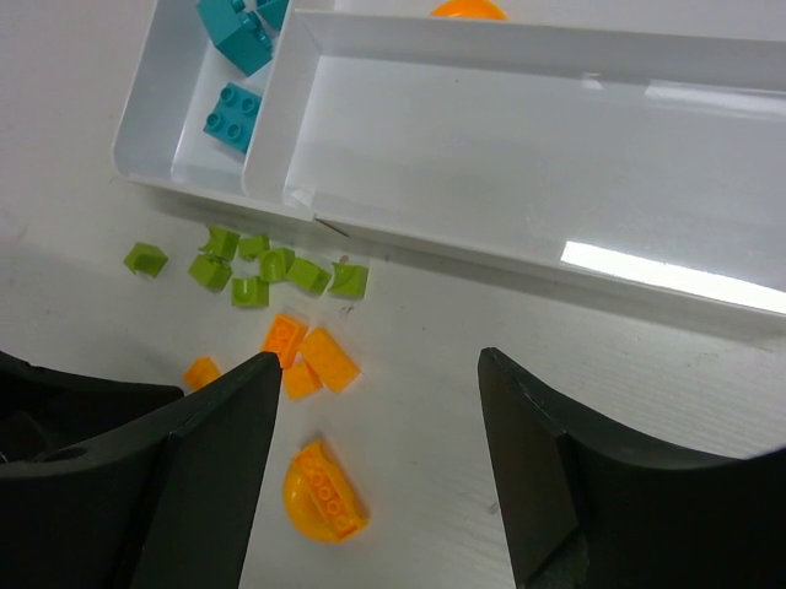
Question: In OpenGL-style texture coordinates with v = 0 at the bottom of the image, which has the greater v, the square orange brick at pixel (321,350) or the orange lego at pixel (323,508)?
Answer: the square orange brick

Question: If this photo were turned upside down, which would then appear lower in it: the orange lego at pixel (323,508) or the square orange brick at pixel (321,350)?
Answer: the square orange brick

